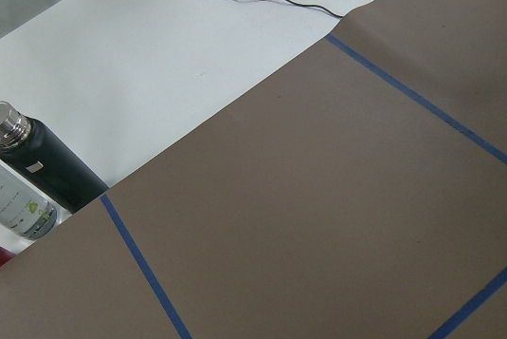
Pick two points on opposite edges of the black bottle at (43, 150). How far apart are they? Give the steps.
Physical size ~ 6.5 cm
Edges: (21, 174), (56, 137)
Apparent size = sqrt((56 - 21)**2 + (174 - 137)**2) = 51 px
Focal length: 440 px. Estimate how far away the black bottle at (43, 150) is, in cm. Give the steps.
Depth = focal length * physical size / apparent size = 440 * 6.5 / 51 = 56.1 cm
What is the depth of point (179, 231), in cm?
54.6
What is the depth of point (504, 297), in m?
0.429
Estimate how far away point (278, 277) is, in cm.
48.9
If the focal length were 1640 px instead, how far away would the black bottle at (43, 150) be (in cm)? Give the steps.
Depth = focal length * physical size / apparent size = 1640 * 6.5 / 51 = 209.0 cm
